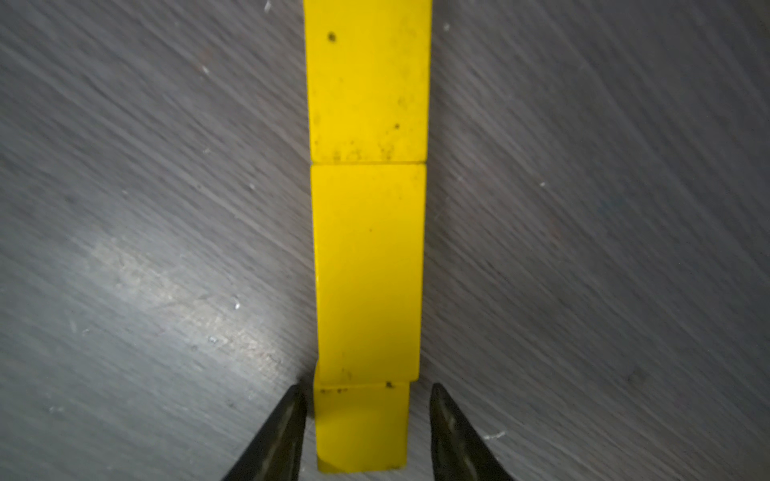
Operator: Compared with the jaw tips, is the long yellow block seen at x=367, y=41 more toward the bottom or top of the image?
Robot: top
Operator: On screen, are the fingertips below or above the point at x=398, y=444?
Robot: above
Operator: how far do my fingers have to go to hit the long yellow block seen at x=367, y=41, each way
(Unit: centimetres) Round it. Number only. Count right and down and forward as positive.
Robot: (+0, -10, +1)
